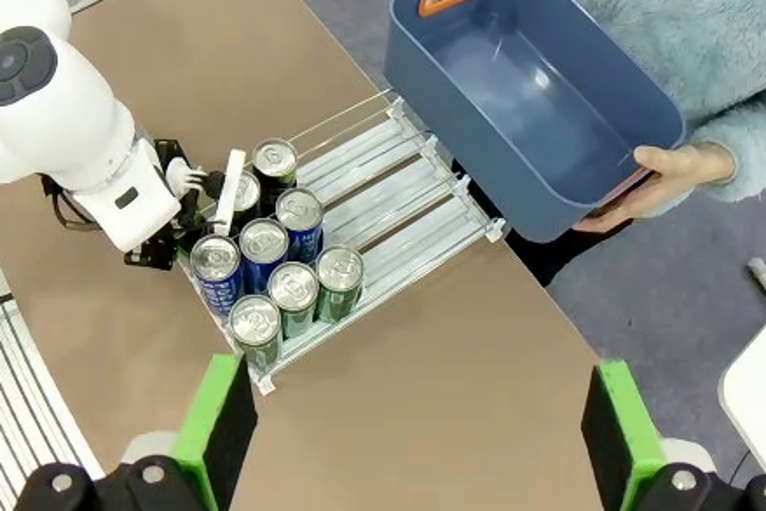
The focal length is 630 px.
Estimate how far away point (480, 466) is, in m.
0.706
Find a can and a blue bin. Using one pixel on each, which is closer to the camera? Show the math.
Can: at (292, 286), depth ~ 62.6 cm
Blue bin: at (543, 109), depth ~ 69.5 cm
Comparison: 62.6 < 69.5
Closer: can
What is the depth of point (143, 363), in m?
0.694
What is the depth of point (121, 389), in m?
0.674
